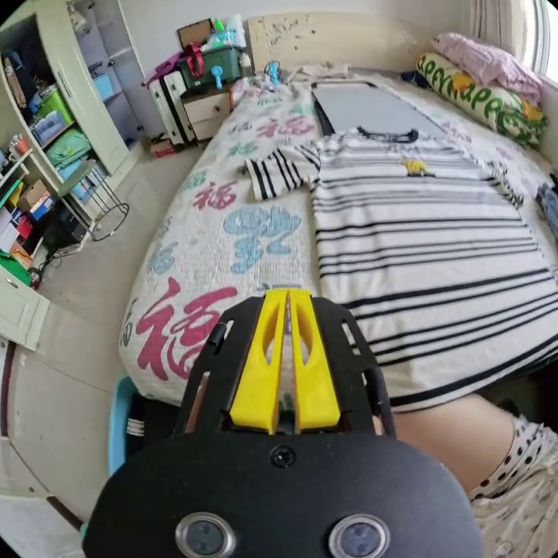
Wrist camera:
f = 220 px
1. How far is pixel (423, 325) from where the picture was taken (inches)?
roughly 11.5in
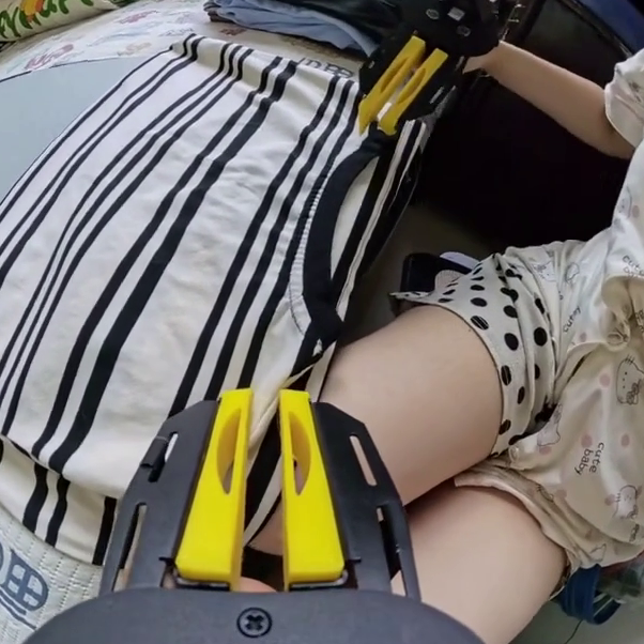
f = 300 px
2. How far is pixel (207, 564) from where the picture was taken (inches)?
roughly 1.9in
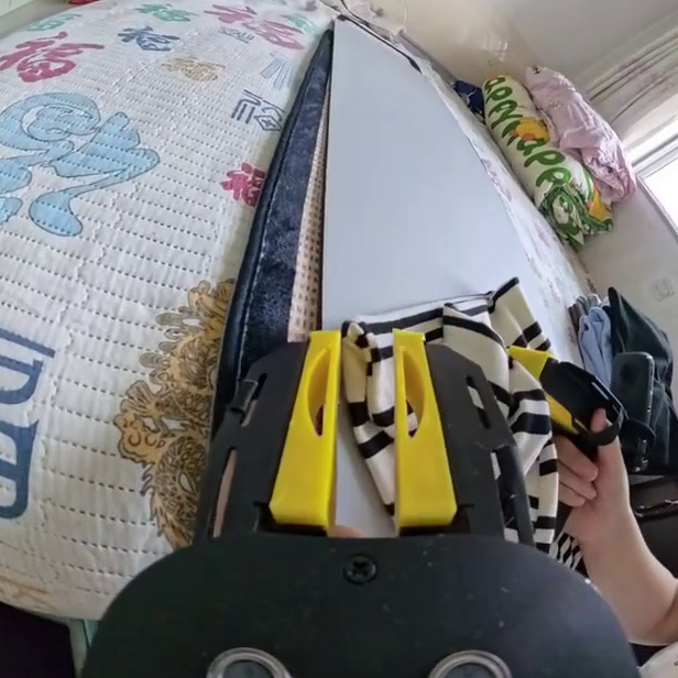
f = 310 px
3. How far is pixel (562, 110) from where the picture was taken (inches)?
roughly 40.7in
